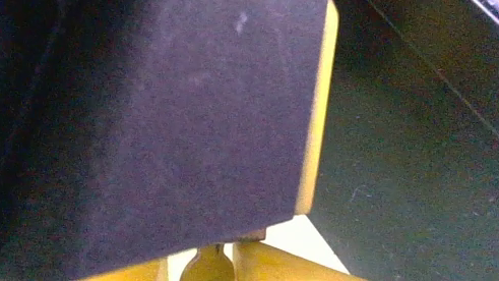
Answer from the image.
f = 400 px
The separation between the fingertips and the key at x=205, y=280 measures 8 mm.
